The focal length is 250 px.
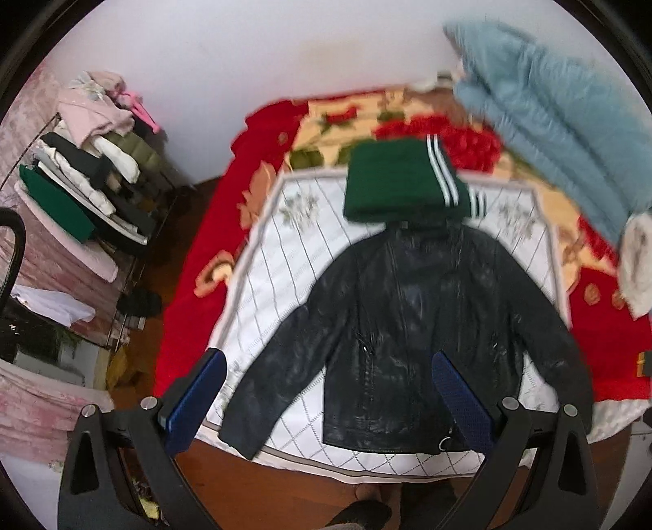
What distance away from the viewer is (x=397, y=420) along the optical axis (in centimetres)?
38.7

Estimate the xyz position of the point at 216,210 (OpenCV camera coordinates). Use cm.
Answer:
(-36.1, -20.4, 70.9)

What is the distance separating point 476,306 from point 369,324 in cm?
22.4

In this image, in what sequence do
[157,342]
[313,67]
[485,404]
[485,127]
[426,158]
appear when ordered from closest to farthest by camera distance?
[485,404] < [426,158] < [485,127] < [313,67] < [157,342]

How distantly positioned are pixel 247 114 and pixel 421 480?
1.57 meters

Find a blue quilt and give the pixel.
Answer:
(550,114)

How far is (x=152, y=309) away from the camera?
1.09m

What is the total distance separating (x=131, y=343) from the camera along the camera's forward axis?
1.09 metres

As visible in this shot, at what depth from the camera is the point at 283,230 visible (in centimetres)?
61.8

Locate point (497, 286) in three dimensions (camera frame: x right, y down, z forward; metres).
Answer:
(0.353, 0.022, 0.447)

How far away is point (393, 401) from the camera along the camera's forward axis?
40.9 cm

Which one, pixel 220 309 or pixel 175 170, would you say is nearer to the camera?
pixel 220 309

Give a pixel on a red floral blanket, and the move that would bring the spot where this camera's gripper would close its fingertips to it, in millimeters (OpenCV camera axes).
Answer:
(204, 253), offset (-362, -99, 513)

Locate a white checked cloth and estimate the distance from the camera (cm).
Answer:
(285, 261), 57.2 cm

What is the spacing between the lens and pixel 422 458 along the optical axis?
35.9cm

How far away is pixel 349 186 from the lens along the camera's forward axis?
56.8 cm

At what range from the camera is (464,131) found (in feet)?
2.22

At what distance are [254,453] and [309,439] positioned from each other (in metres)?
0.14

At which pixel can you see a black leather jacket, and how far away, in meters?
(408, 322), 0.465 meters

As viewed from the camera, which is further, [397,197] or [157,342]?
[157,342]

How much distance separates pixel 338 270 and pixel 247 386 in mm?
314
